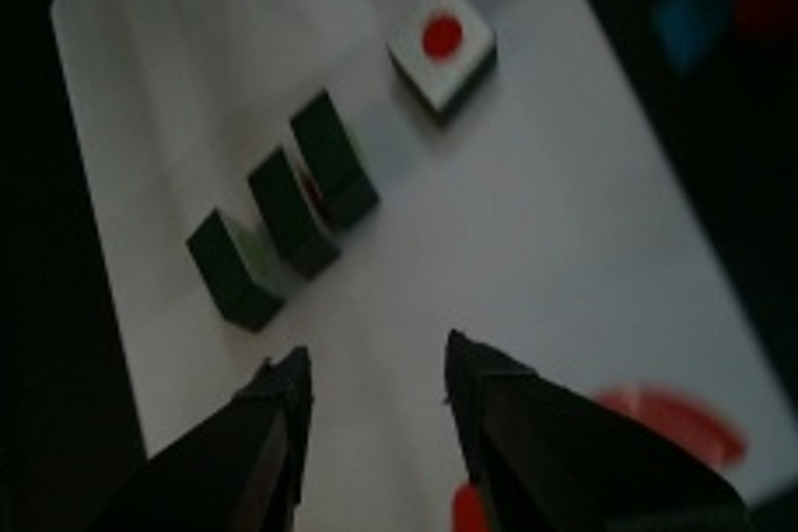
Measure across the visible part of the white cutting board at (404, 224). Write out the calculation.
True span ~ 27.2 cm
Opposite edges: (131, 361), (638, 108)
Span in pixels = sqrt((638 - 131)**2 + (361 - 108)**2) = 567 px
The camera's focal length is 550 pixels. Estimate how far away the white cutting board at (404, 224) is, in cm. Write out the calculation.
Distance from the camera = focal length * true span / span in pixels = 550 * 27.2 / 567 = 26.4 cm
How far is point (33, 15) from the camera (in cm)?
36.4
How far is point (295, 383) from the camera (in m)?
0.123
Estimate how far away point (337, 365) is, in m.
0.267
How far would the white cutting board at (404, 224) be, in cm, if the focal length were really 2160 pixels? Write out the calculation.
Distance from the camera = focal length * true span / span in pixels = 2160 * 27.2 / 567 = 103.6 cm
